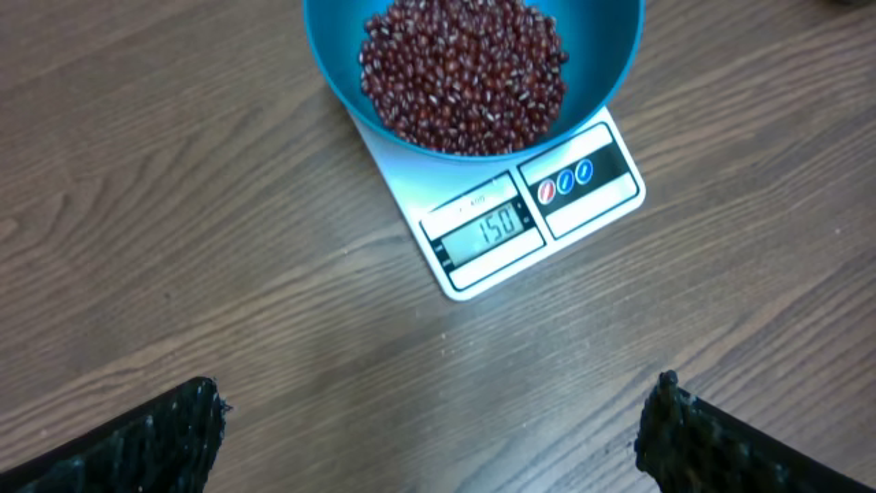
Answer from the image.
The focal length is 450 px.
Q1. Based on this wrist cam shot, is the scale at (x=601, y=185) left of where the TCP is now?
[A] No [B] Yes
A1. [A] No

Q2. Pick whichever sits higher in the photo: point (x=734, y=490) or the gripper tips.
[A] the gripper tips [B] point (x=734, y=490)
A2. [A] the gripper tips

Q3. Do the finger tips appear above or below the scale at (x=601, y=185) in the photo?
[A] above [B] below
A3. [B] below

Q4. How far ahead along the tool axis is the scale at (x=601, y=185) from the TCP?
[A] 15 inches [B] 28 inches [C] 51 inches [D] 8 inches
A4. [D] 8 inches

